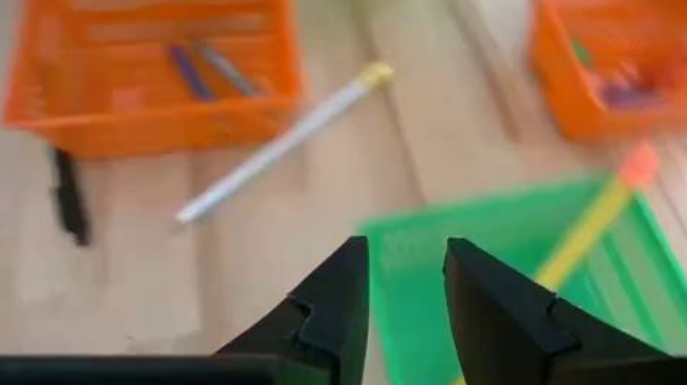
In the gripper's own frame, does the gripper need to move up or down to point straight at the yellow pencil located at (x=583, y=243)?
Down
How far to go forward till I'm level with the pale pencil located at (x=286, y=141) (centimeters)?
~19.5 cm
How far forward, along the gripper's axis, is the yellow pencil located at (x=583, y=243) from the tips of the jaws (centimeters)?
~11.4 cm
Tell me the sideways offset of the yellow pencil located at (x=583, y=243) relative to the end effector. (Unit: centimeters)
Right by 9.6 cm
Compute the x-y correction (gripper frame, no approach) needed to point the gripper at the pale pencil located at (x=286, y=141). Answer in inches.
Left by 2.5 in and down by 1.2 in
